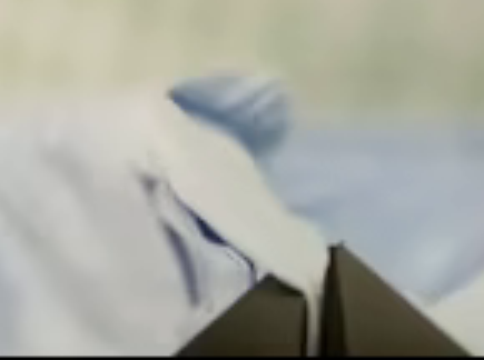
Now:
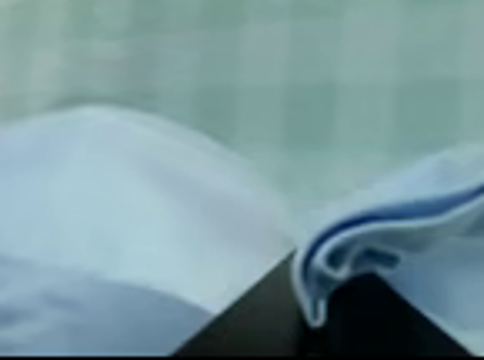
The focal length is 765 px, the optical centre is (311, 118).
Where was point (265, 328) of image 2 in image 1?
on the gripper
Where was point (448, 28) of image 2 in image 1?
out of view
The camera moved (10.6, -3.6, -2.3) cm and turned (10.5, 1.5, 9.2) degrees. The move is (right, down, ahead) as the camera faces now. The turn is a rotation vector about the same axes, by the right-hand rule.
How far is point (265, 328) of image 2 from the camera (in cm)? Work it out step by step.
Same point in image 1: it moves with the camera, so can't triangulate
Estimated depth ≈ 14.2 cm
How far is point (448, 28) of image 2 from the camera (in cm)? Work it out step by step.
Same point in image 1: out of view, so can't triangulate
Estimated depth ≈ 40.4 cm
